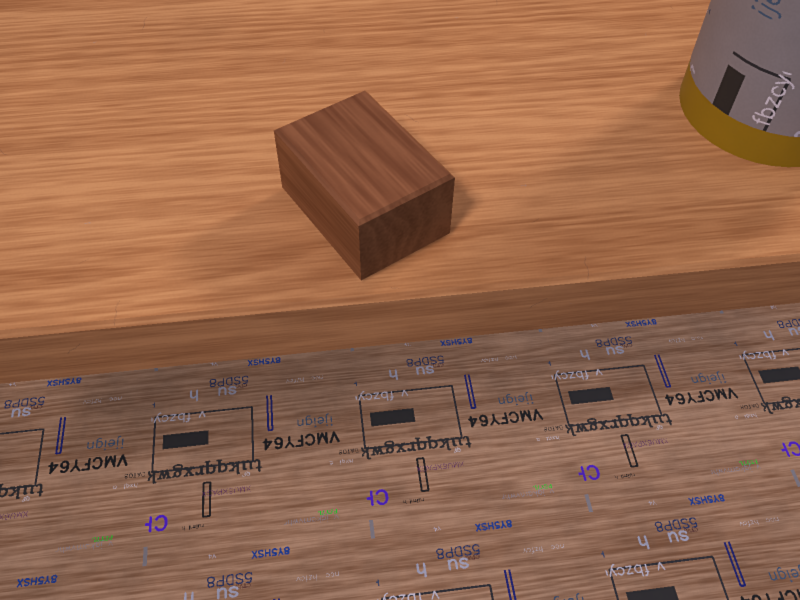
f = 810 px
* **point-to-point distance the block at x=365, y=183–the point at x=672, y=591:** 39.3 inches
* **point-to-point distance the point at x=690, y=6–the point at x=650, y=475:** 36.6 inches
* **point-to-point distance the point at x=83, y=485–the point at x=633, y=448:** 31.6 inches
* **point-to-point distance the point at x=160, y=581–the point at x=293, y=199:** 36.8 inches
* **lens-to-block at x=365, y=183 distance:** 10.2 inches
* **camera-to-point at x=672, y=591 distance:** 42.6 inches
